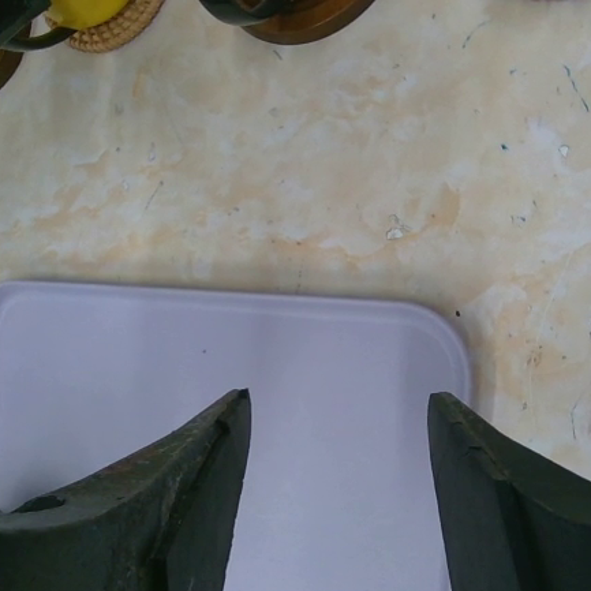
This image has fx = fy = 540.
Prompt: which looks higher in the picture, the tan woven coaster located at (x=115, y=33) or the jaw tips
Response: the tan woven coaster located at (x=115, y=33)

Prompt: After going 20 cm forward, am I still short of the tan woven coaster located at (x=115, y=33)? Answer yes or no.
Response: yes

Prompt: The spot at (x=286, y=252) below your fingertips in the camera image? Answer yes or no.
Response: no

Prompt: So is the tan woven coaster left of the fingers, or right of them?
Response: left

